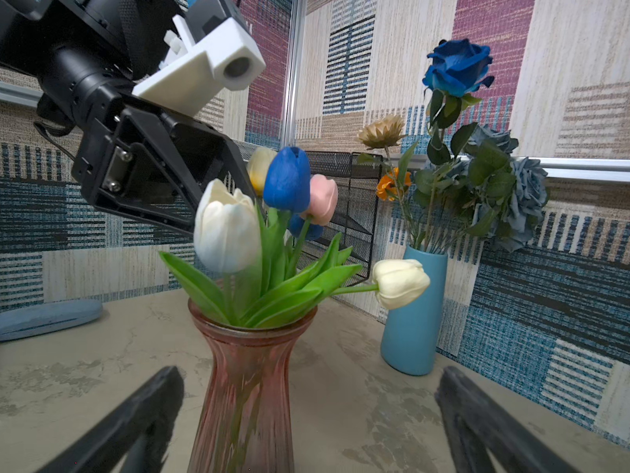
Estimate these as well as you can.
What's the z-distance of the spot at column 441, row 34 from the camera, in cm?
approx. 57.4 centimetres
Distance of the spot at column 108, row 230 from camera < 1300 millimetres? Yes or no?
yes
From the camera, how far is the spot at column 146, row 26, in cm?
approx. 20.6 centimetres
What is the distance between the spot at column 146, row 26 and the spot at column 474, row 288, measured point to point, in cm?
approx. 65.2 centimetres
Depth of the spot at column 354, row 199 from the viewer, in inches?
approx. 29.4 inches
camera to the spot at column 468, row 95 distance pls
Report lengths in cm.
approx. 29.4 centimetres
